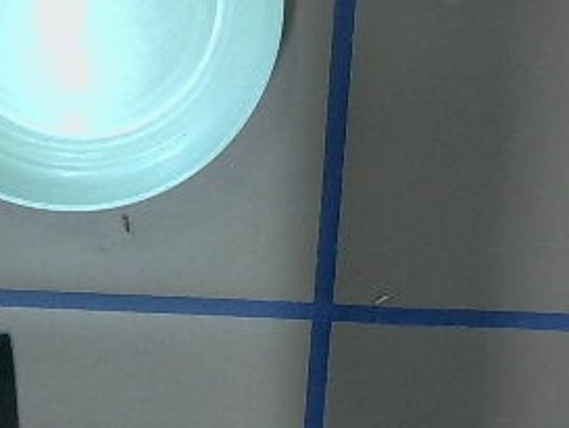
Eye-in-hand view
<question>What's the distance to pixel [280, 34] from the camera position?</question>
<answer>Around 0.432 m.</answer>
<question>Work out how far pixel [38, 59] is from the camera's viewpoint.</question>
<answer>Depth: 0.450 m.</answer>
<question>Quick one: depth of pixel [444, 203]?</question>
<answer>About 0.490 m from the camera.</answer>
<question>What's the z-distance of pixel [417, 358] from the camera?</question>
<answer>Looks like 0.525 m.</answer>
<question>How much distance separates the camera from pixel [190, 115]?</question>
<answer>It's roughly 0.456 m from the lens.</answer>
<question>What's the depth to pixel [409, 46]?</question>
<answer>Pixel [409, 46] sits about 0.458 m away.</answer>
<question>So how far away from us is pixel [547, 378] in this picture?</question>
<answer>Looks like 0.531 m.</answer>
